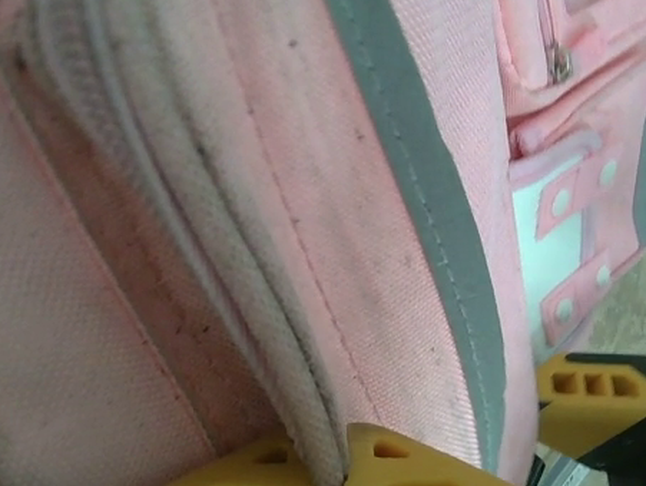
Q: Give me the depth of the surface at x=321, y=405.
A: 0.073 meters
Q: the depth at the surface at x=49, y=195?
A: 0.067 meters
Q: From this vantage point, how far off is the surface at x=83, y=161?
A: 0.066 meters
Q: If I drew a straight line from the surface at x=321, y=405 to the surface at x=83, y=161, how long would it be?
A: 0.042 meters
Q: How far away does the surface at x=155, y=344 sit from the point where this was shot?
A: 0.076 meters
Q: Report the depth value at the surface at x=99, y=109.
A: 0.061 meters
